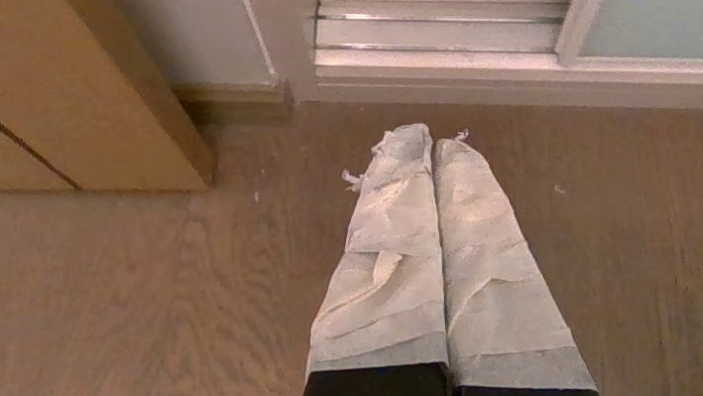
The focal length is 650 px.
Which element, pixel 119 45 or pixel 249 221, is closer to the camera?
pixel 119 45

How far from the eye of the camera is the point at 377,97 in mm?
813

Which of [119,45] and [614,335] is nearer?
[119,45]

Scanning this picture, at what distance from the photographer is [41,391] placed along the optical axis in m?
0.724

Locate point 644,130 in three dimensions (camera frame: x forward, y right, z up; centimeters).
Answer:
(78.5, 36.6, 8.4)

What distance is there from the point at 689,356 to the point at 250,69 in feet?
1.907

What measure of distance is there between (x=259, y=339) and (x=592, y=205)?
418 millimetres

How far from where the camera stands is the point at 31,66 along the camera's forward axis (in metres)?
0.509

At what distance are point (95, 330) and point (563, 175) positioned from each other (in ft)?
1.900

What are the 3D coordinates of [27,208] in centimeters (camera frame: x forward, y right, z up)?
(79.9, -40.0, -1.3)

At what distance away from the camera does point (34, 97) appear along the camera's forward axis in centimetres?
55.8

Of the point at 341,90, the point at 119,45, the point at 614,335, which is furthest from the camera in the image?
the point at 341,90

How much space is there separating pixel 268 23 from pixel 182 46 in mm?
97

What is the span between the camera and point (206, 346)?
0.729 m

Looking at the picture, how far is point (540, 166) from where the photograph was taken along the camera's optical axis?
777 millimetres

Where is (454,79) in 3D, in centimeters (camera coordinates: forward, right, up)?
(77.4, 12.6, 14.4)

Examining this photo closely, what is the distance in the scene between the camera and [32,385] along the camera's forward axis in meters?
0.727

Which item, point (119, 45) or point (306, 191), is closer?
point (119, 45)

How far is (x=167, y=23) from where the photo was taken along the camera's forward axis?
2.116ft

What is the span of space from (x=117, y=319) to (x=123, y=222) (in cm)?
11.6

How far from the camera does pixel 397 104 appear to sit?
0.820 meters

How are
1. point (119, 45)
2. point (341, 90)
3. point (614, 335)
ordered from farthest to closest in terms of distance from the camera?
point (341, 90) > point (614, 335) > point (119, 45)

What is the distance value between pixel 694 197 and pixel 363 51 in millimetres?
432
